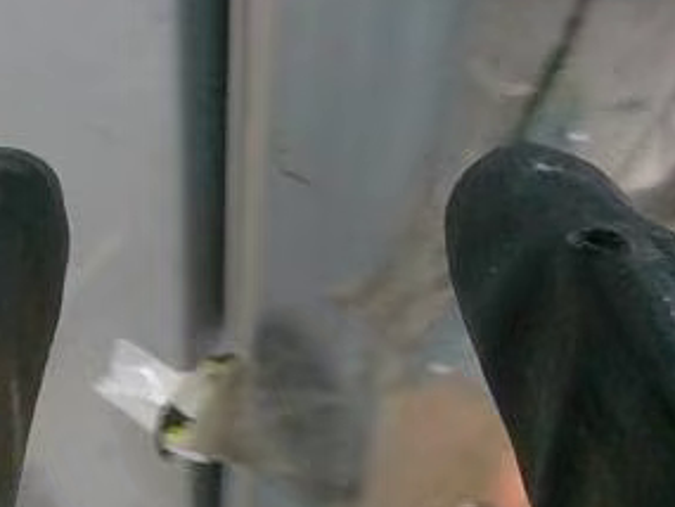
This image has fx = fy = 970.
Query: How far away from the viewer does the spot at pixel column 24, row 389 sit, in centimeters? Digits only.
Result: 8.2
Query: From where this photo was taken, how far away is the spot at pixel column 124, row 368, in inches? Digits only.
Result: 9.8
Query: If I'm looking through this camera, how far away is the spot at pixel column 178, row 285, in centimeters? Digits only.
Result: 21.0
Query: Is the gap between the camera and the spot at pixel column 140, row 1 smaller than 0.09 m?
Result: no
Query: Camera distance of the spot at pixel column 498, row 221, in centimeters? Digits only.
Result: 9.4
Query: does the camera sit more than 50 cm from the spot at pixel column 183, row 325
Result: no
